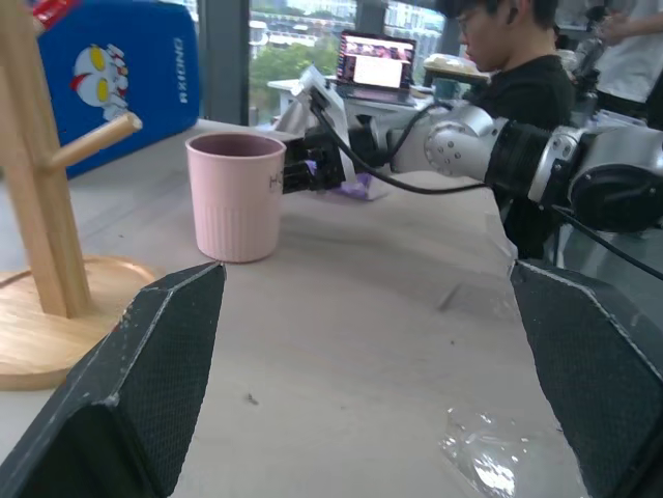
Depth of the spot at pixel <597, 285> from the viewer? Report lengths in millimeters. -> Approx. 74 mm
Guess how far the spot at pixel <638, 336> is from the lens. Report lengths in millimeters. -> Approx. 63 mm
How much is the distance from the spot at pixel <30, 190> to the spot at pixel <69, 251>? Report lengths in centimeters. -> Approx. 4.3 cm
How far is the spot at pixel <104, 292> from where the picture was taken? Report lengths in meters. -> Approx. 0.278 m
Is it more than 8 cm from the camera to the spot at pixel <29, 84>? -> Yes
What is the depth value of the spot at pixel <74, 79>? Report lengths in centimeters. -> Approx. 42.1 cm
